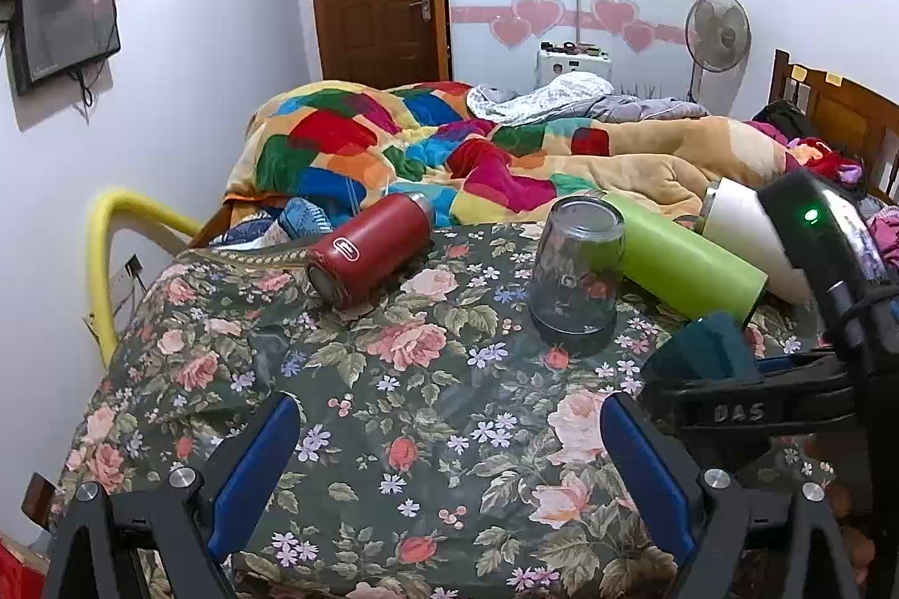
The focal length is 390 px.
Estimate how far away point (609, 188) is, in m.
0.651
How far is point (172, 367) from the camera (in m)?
0.319
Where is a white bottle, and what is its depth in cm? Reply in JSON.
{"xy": [753, 237], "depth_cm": 26.3}
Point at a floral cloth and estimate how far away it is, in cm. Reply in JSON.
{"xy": [386, 388], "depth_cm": 25.8}
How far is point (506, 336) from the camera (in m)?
0.284
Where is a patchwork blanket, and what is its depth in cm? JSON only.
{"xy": [450, 148], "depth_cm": 78.6}
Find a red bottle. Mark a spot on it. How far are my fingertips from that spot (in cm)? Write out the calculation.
Where the fingertips would meet: pixel (450, 391), depth ≈ 13.1 cm
Red bottle: pixel (374, 249), depth ≈ 30.7 cm
Forward = object depth - fingertip depth = 30.7 - 13.1 = 17.6 cm
Right of the fingertips ≈ -6.1 cm
Down from the fingertips ≈ -6.7 cm
Total distance = sqrt(forward^2 + right^2 + down^2) = sqrt(17.6^2 + (-6.1)^2 + (-6.7)^2) = 19.8 cm
